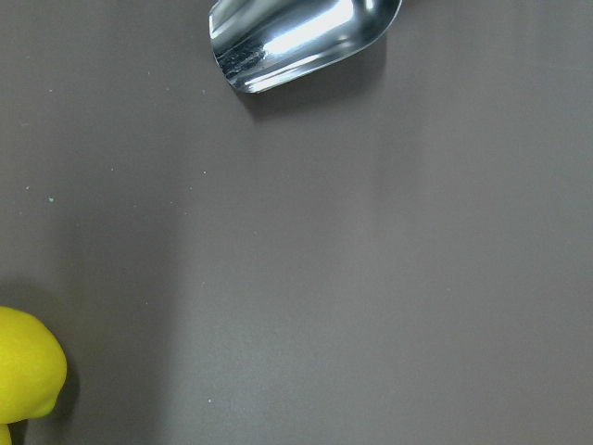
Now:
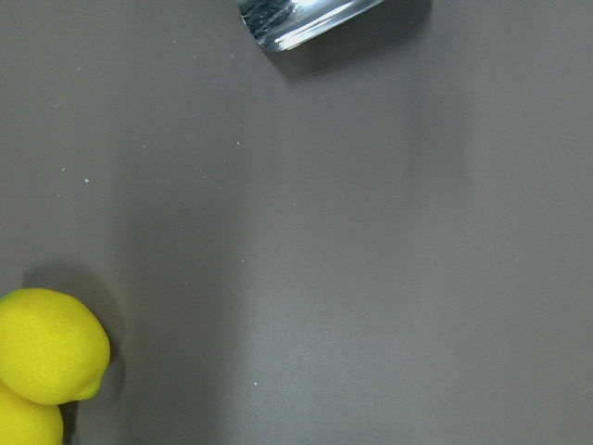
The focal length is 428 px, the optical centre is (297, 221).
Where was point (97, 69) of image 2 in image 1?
[69, 93]
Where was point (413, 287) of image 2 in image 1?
[359, 312]
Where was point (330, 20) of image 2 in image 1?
[297, 69]
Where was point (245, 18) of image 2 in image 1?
[218, 58]
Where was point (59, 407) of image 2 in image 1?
[9, 426]
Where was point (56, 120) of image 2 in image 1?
[22, 139]
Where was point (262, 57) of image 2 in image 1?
[232, 95]
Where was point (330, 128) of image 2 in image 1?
[291, 165]
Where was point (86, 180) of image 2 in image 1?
[51, 198]
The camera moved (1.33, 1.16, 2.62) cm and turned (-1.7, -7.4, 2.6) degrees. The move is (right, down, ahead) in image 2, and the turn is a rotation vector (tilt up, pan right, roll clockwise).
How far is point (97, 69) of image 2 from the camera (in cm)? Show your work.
Match in image 1: (69, 93)
Lens distortion: small
Without the rotation = (69, 93) rotated by (1.7, 7.4, -2.6) degrees = (129, 96)
Shift in x = 129 - 97 = 32 px
Pixels from centre = 129 - 297 = -168 px
Depth = (focal length * move right - pixels from centre * move ahead) / shift = (428 * 1.33 - (-168) * 2.62) / 32 = (569.24 - (-440.16)) / 32 = 1009.4 / 32 = 31.5 cm
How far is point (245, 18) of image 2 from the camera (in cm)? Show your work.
Match in image 1: (218, 58)
Lens distortion: small
Without the rotation = (218, 58) rotated by (1.7, 7.4, -2.6) degrees = (266, 49)
Shift in y = 49 - 18 = 31 px
Pixels from centre = 49 - 221 = -172 px
Depth = (focal length * move down - pixels from centre * move ahead) / shift = (428 * 1.16 - (-172) * 2.62) / 31 = (496.48 - (-450.64)) / 31 = 947.12 / 31 = 30.6 cm
